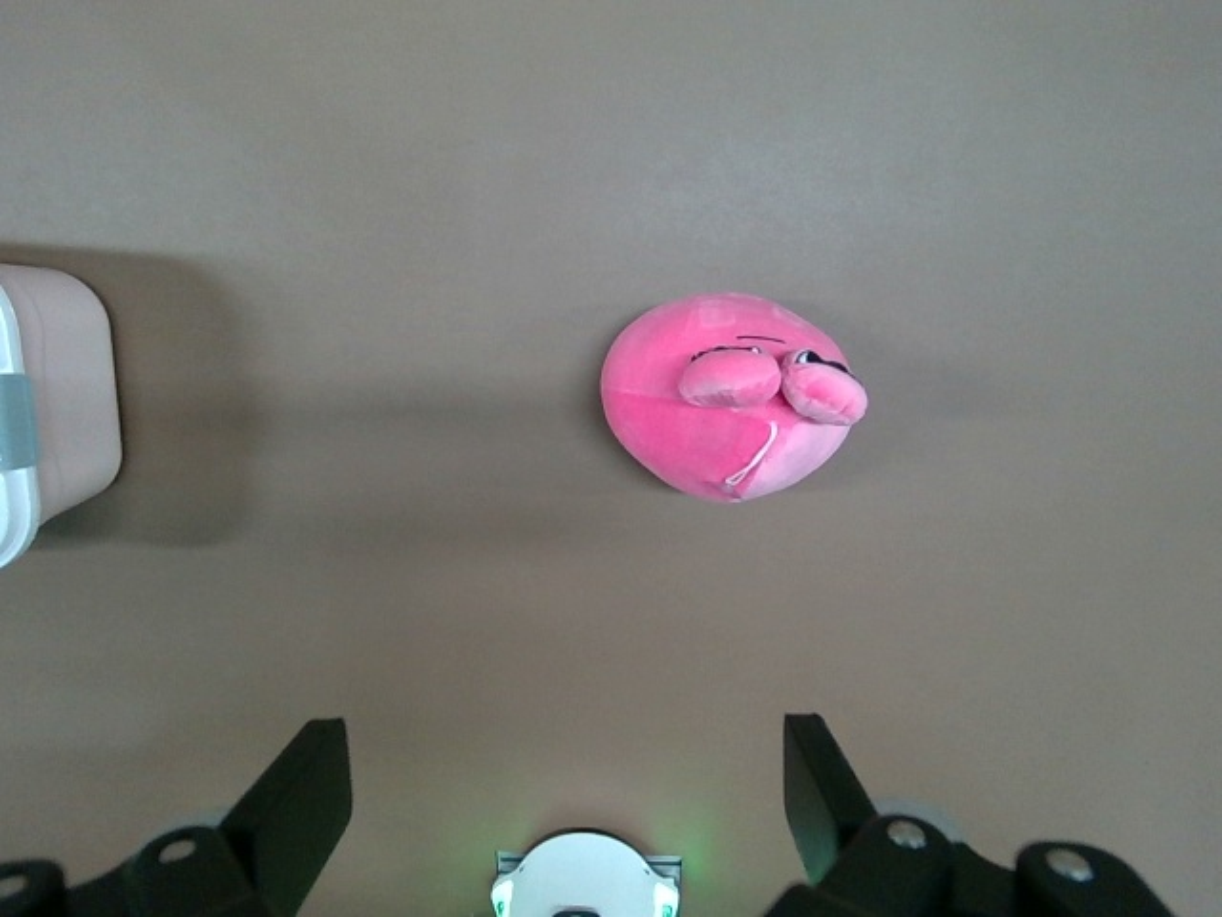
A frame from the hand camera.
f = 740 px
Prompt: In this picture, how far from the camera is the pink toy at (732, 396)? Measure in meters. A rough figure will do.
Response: 0.43m

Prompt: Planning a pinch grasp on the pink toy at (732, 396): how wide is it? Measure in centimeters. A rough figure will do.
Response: 17cm

